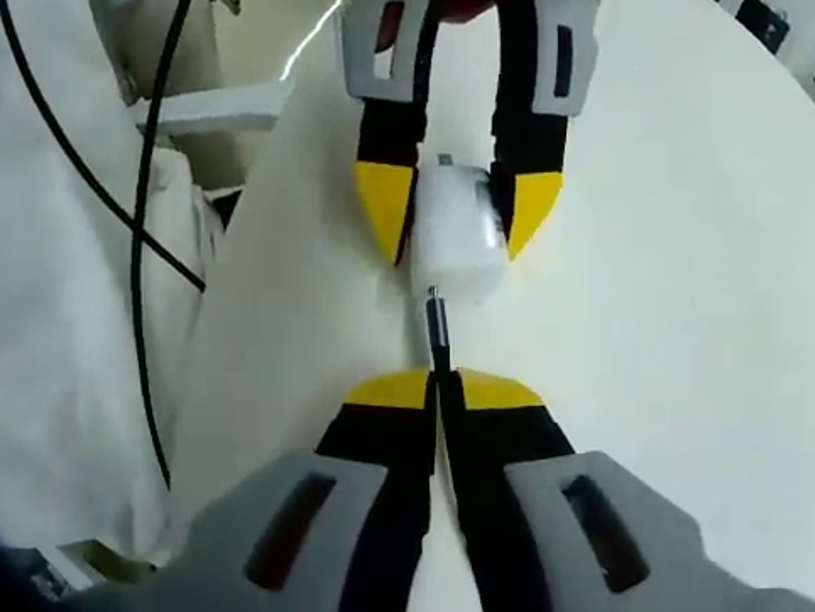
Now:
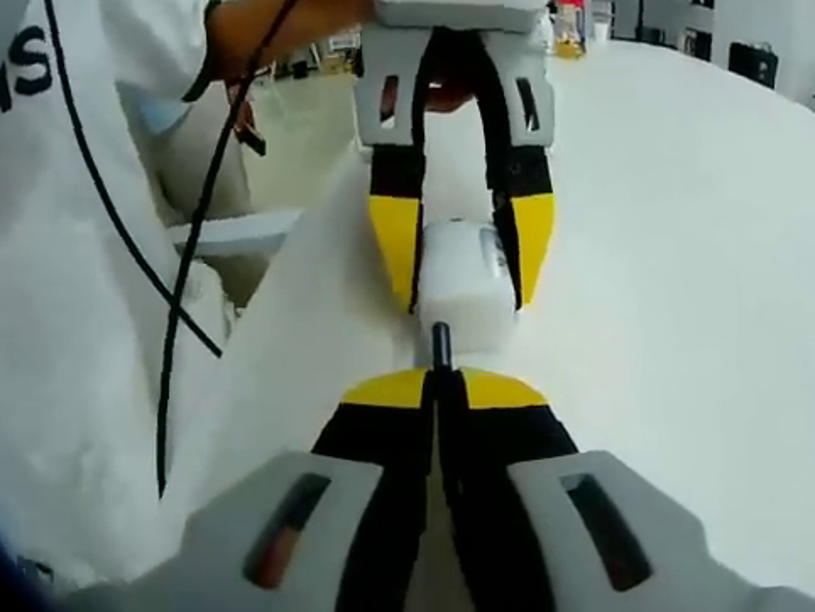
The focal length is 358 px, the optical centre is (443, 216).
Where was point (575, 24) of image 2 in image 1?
out of view
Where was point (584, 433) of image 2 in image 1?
[547, 403]
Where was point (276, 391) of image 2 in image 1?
[262, 340]
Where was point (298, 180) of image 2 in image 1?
[270, 33]
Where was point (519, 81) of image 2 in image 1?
[561, 29]
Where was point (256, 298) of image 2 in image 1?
[232, 229]
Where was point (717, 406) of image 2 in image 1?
[660, 396]
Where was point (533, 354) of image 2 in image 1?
[513, 317]
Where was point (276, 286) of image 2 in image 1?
[253, 210]
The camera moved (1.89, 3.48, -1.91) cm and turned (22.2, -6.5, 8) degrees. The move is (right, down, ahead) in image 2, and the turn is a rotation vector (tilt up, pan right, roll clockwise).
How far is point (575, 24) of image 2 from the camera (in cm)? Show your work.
In image 1: out of view, so can't triangulate
Depth by eye ≈ 74.2 cm
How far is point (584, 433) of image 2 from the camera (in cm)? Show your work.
In image 1: (547, 403)
Lens distortion: too large to triangulate
Depth by eye ≈ 10.7 cm
